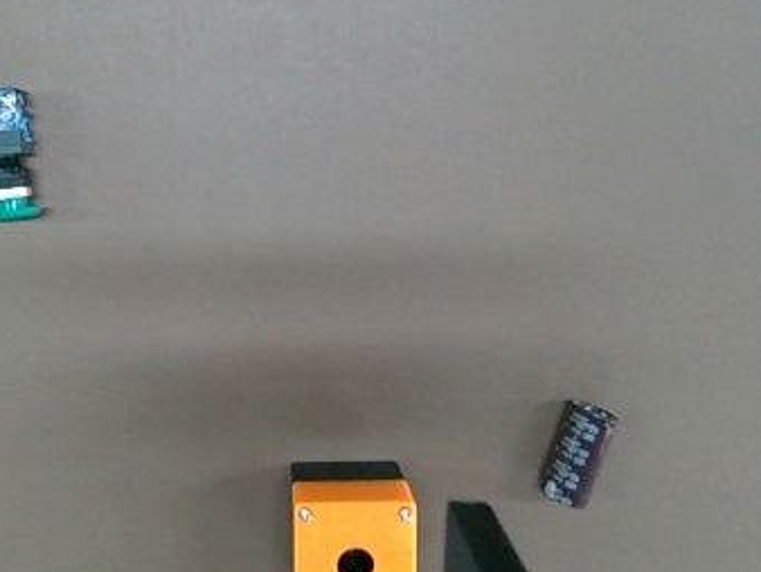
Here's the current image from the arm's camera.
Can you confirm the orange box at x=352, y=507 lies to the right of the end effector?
yes
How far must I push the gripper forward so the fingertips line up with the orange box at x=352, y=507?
The orange box at x=352, y=507: 331 millimeters.
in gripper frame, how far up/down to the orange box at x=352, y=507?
Move 157 millimeters down.
